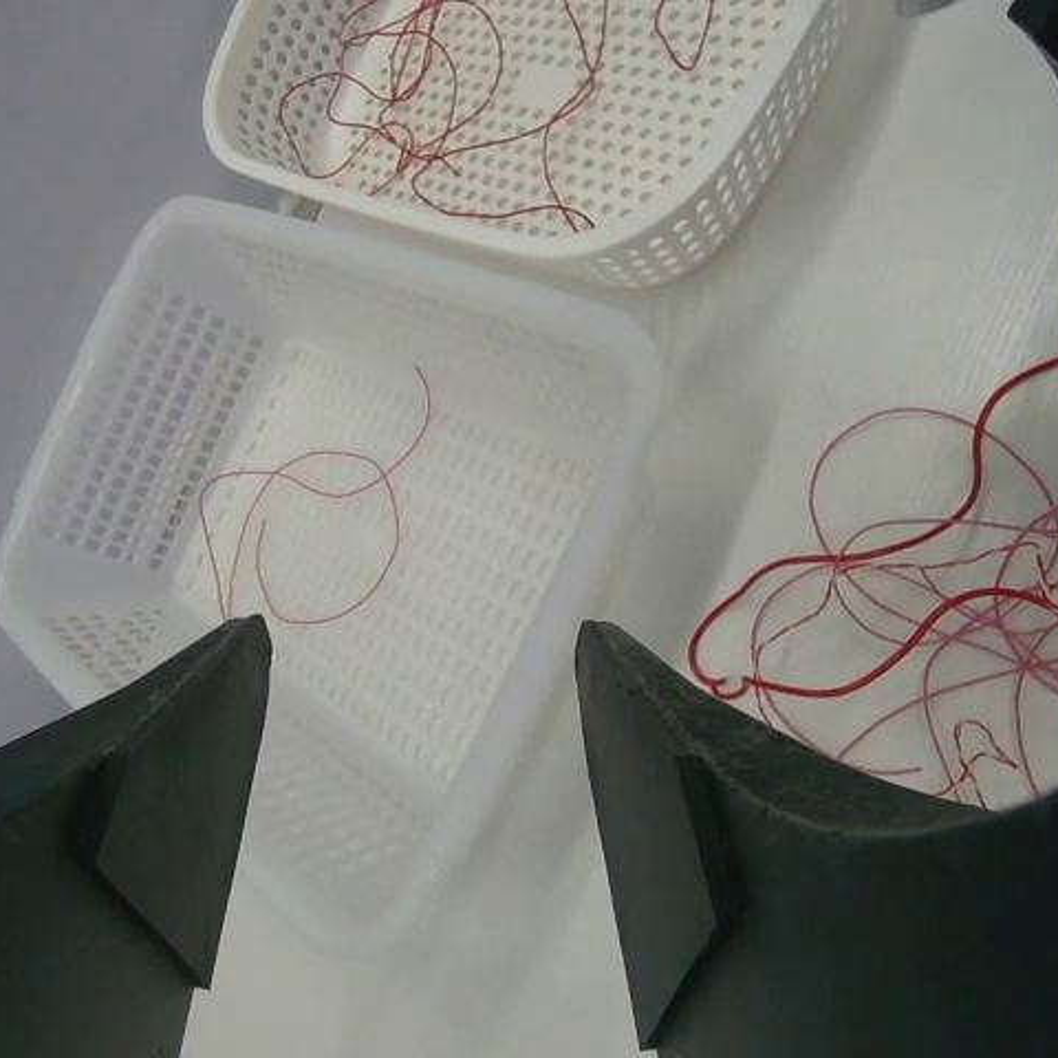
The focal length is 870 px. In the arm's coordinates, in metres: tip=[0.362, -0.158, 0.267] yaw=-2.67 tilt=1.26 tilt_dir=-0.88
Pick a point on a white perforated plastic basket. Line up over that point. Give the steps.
White perforated plastic basket: pixel (258, 340)
Where the gripper would land: (787, 732)
Error right in the picture ≈ -0.281 m
Error up in the picture ≈ 0.252 m
Picture right, in the arm's axes = (cos(yaw), sin(yaw)) = (cos(-2.67), sin(-2.67)) = (-0.891, -0.454)
Picture up, in the arm's axes = (-sin(yaw), cos(yaw)) = (0.454, -0.891)
Move = error right * picture right + error up * picture up = -0.281 * (-0.891, -0.454) + 0.252 * (0.454, -0.891) = (0.365, -0.097) m
Target = tip + move = (0.362, -0.158) + (0.365, -0.097) = (0.727, -0.255) m
Distance to move = sqrt(0.365^2 + (-0.097)^2) = 0.378 m
Lined up to begin with (within 0.02 m)? 0.378 >= 0.02, so no
